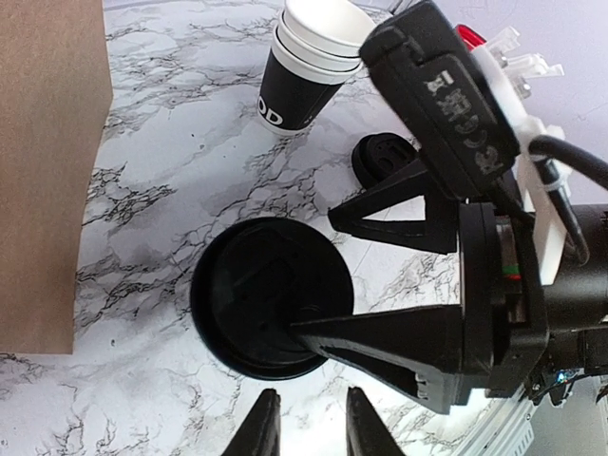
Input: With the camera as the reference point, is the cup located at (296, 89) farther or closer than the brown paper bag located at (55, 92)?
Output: Farther
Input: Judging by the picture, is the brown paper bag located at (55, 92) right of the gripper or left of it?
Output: Left
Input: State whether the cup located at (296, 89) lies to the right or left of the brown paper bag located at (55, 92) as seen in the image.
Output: Right
